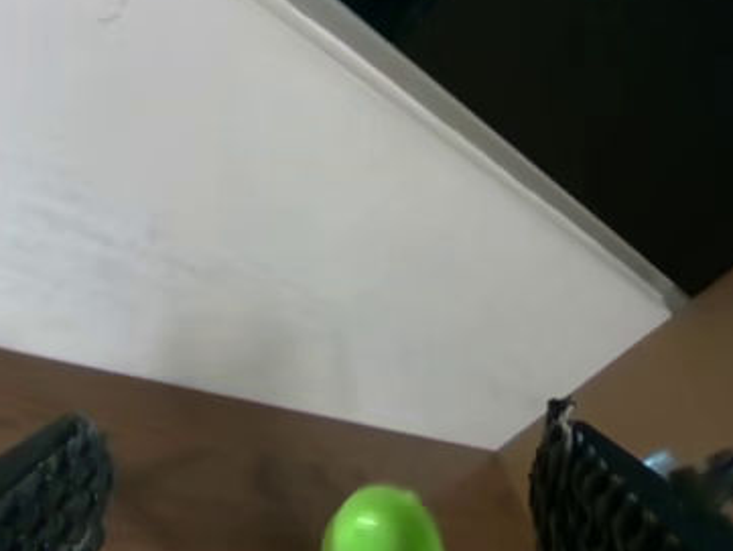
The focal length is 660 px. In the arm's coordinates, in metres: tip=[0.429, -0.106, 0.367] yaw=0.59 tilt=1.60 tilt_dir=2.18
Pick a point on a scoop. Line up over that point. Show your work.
Scoop: pixel (380, 549)
Where the gripper would land: below the picture
Error right in the picture: about 0.107 m
Error up in the picture: about 0.099 m
Picture right, in the arm's axes = (cos(yaw), sin(yaw)) = (cos(0.59), sin(0.59)) = (0.831, 0.556)
Picture up, in the arm's axes = (-sin(yaw), cos(yaw)) = (-0.556, 0.831)
Move = error right * picture right + error up * picture up = 0.107 * (0.831, 0.556) + 0.099 * (-0.556, 0.831) = (0.034, 0.142) m
New position = tip + move = (0.429, -0.106) + (0.034, 0.142) = (0.463, 0.036) m
Distance to move = sqrt(0.034^2 + 0.142^2) = 0.146 m
Already lined up (within 0.02 m)? 0.146 >= 0.02, so no
